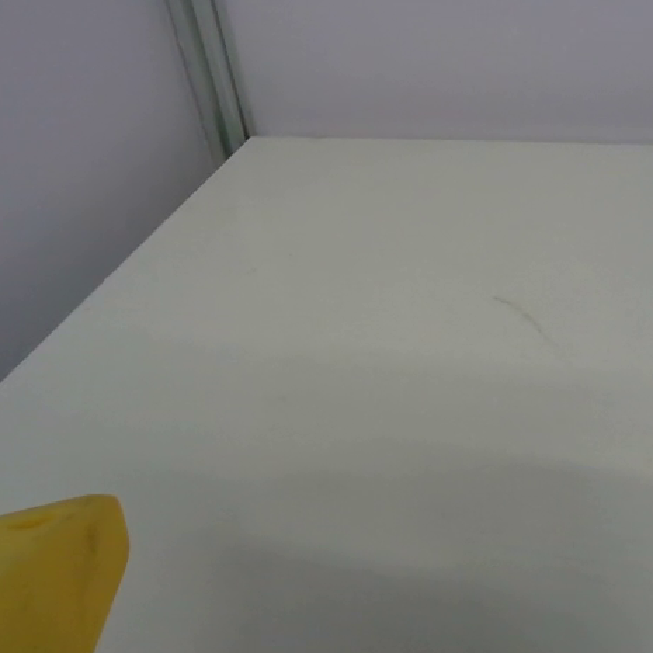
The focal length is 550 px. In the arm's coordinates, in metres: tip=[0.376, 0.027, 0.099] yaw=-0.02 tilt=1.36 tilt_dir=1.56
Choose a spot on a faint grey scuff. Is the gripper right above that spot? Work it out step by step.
Faint grey scuff: pixel (530, 320)
Where the gripper would land: below the image
Offset right in the image ~ 0.058 m
Offset up in the image ~ 0.157 m
Image right, in the arm's axes = (cos(yaw), sin(yaw)) = (cos(-0.02), sin(-0.02)) = (1.000, -0.020)
Image up, in the arm's axes = (-sin(yaw), cos(yaw)) = (0.020, 1.000)
Move = offset right * image right + offset up * image up = 0.058 * (1.000, -0.020) + 0.157 * (0.020, 1.000) = (0.061, 0.156) m
New position = tip + move = (0.376, 0.027) + (0.061, 0.156) = (0.437, 0.183) m
Distance to move = sqrt(0.061**2 + 0.156**2) = 0.168 m
Lined up (within 0.02 m)? 0.168 >= 0.02, so no
